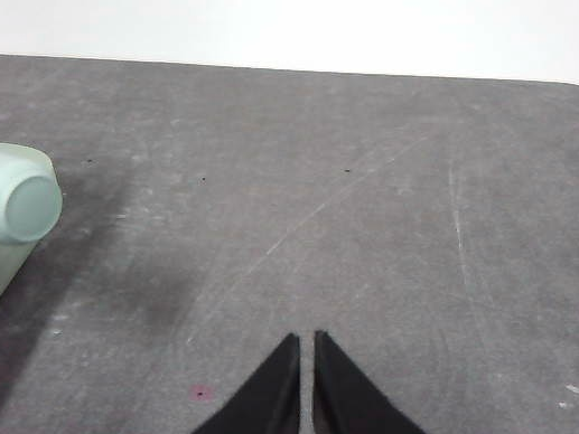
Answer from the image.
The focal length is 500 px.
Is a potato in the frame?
No.
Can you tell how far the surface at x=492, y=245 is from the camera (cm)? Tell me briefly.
The surface at x=492, y=245 sits 35.7 centimetres from the camera.
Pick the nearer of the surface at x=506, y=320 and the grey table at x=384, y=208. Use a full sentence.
Looking at the surface at x=506, y=320 and the grey table at x=384, y=208, what sits nearer the lens is the surface at x=506, y=320.
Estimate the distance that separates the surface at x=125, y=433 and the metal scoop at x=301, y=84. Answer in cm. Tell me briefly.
I don't see a metal scoop.
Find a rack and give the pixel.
I can't find the rack in this picture.
